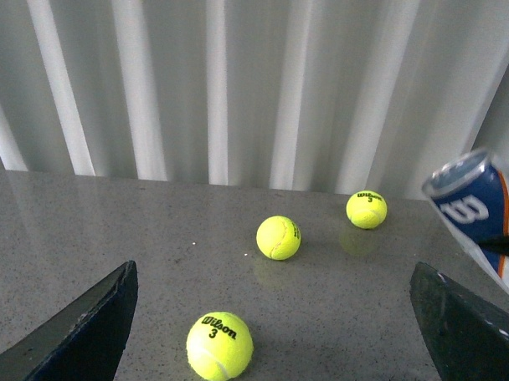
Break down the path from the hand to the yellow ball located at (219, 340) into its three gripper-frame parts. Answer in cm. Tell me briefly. Approximately 2.9 cm left, 20.5 cm down and 13.6 cm forward.
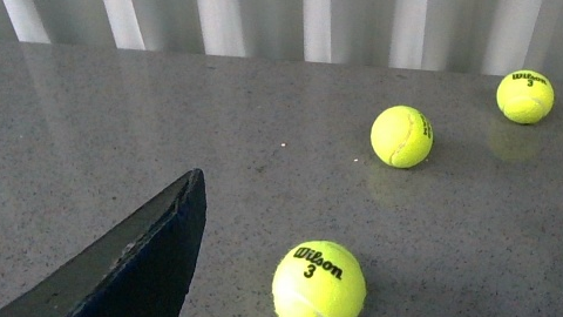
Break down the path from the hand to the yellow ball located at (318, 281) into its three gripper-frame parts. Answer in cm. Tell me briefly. Approximately 3.1 cm left, 20.4 cm down and 13.6 cm forward.
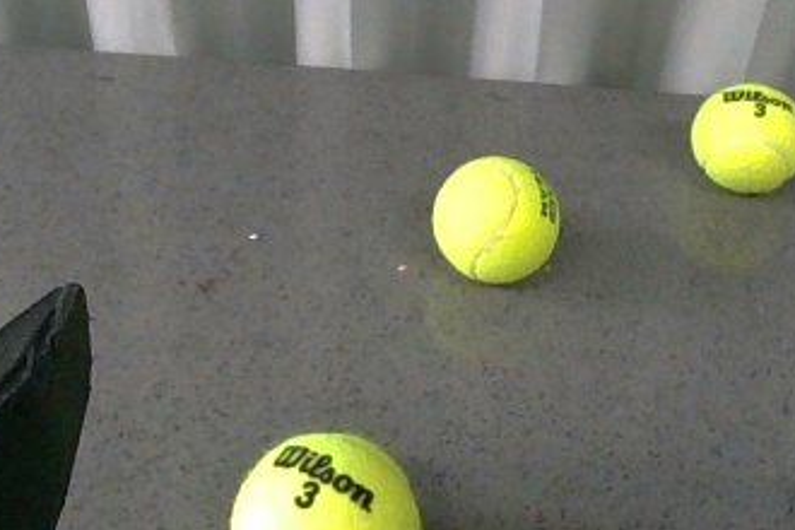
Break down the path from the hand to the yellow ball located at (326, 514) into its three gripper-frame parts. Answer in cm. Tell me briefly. Approximately 2.9 cm left, 20.5 cm down and 13.6 cm forward.
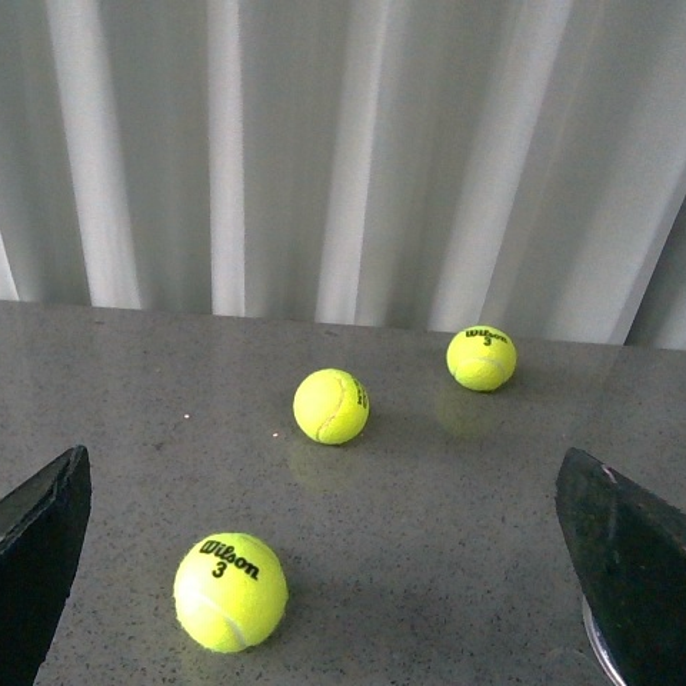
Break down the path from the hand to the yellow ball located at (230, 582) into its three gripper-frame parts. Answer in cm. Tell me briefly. Approximately 2.9 cm left, 20.5 cm down and 13.6 cm forward.
